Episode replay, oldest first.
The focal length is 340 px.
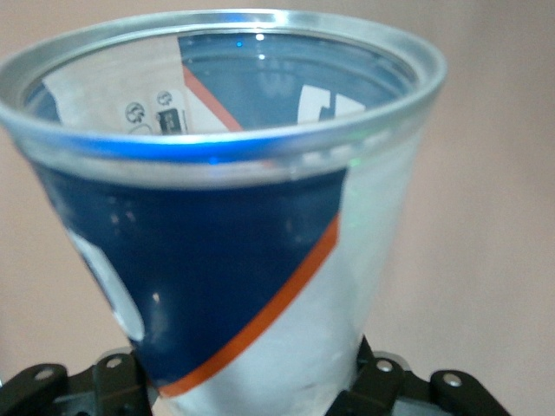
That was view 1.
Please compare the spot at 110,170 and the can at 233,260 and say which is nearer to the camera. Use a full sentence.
For the spot at 110,170 versus the can at 233,260, closer to the camera is the can at 233,260.
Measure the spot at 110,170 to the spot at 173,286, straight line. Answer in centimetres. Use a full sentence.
The actual distance between the spot at 110,170 and the spot at 173,286 is close to 4.9 cm.
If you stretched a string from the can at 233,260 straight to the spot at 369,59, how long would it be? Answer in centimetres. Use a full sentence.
The straight-line distance between the can at 233,260 and the spot at 369,59 is 11.2 cm.
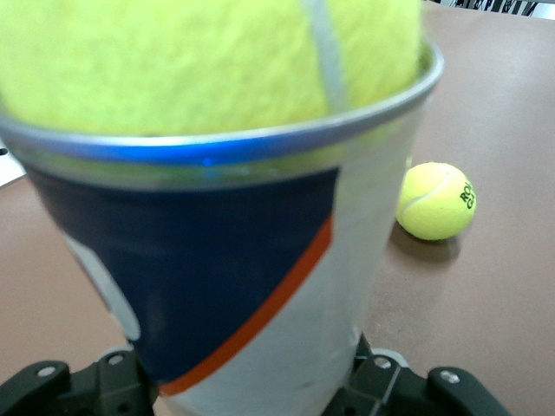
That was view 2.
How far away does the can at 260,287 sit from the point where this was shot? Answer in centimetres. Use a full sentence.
The can at 260,287 lies at roughly 7.5 cm from the camera.
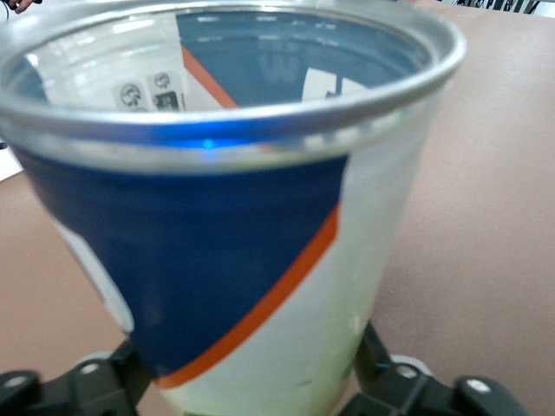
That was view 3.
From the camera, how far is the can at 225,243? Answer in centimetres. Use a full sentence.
The can at 225,243 has a depth from the camera of 9.8 cm.
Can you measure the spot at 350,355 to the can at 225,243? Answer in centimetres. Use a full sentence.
The estimated distance from the can at 225,243 to the spot at 350,355 is 10.6 cm.
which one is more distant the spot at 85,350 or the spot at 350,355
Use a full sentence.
Of the spot at 85,350 and the spot at 350,355, the one with the larger depth is the spot at 85,350.
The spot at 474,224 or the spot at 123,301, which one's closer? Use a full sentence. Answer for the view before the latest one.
Comparing the spot at 123,301 and the spot at 474,224, the smaller distance from the camera belongs to the spot at 123,301.
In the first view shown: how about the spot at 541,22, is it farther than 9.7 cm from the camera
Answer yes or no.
Yes.
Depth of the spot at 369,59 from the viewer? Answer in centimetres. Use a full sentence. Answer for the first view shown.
In camera coordinates, the spot at 369,59 has a depth of 13.6 cm.
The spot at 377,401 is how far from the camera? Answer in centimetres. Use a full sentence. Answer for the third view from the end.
Looking through the camera, the spot at 377,401 is about 8.7 cm away.
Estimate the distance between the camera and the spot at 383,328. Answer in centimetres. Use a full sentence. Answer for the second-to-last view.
Looking through the camera, the spot at 383,328 is about 24.5 cm away.
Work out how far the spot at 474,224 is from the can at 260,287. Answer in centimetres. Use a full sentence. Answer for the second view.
The spot at 474,224 and the can at 260,287 are 31.7 cm apart.
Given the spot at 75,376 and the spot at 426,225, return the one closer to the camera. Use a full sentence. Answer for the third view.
Depth-wise, of the spot at 75,376 and the spot at 426,225, the nearer is the spot at 75,376.
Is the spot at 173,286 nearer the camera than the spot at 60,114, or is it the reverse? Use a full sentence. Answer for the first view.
The nearer to the camera, of the spot at 173,286 and the spot at 60,114, is the spot at 173,286.
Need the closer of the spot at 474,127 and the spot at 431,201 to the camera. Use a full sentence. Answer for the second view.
For the spot at 474,127 versus the spot at 431,201, closer to the camera is the spot at 431,201.
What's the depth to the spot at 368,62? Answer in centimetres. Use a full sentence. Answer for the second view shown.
The camera is separated from the spot at 368,62 by 6.3 cm.
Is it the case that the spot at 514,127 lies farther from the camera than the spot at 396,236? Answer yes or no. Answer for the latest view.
Yes.
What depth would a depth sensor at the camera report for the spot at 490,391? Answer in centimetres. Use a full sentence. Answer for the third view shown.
The camera sees the spot at 490,391 at a depth of 9.5 cm.
